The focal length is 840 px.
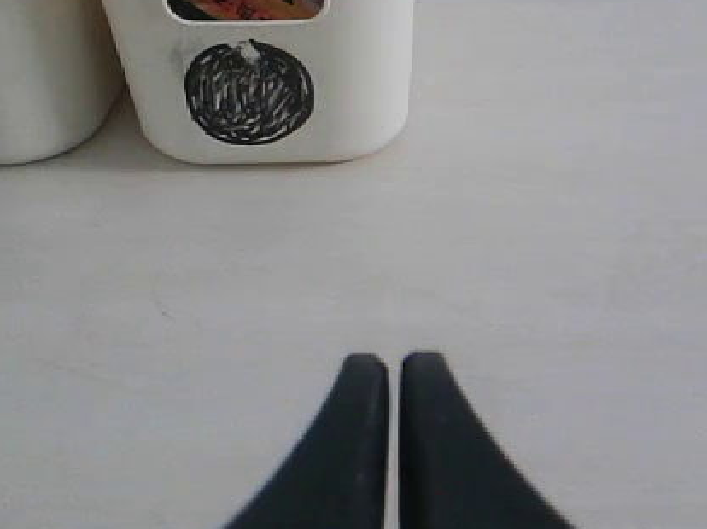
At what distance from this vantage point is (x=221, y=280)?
0.406m

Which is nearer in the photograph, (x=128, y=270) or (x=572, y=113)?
(x=128, y=270)

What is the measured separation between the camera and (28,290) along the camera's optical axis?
1.339 feet

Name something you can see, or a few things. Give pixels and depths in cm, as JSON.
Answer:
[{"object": "circle bin", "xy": [274, 36], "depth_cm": 41.4}]

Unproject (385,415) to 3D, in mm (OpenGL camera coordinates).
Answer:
(4, -17, -100)

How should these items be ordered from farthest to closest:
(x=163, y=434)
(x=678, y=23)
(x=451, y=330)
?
(x=678, y=23) → (x=451, y=330) → (x=163, y=434)

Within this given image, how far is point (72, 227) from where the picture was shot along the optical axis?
1.453ft

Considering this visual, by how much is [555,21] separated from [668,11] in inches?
3.46

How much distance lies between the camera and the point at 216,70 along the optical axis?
0.430 meters

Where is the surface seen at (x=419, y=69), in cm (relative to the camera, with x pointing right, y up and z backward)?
(4.4, 13.2, -55.7)

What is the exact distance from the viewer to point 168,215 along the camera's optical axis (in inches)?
17.63

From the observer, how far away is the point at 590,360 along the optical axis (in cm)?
35.4

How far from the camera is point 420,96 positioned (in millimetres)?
529

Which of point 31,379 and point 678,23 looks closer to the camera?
point 31,379

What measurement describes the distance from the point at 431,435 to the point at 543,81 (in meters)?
0.479

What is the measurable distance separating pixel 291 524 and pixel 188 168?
419 mm

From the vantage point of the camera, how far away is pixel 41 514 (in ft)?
1.040
